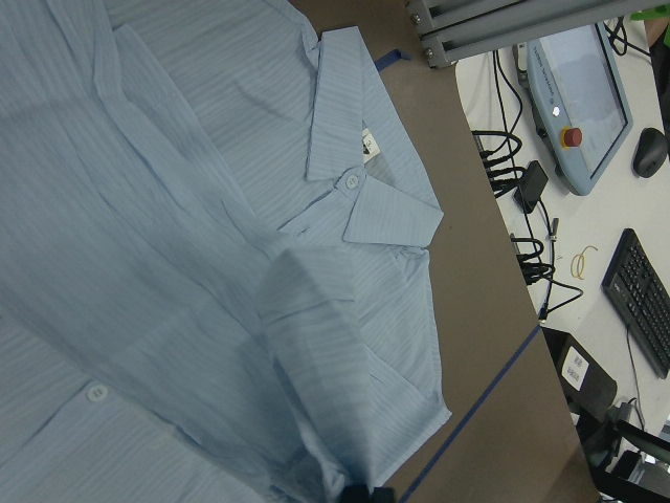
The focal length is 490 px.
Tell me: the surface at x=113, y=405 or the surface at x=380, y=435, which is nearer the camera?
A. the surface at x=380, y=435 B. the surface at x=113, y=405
B. the surface at x=113, y=405
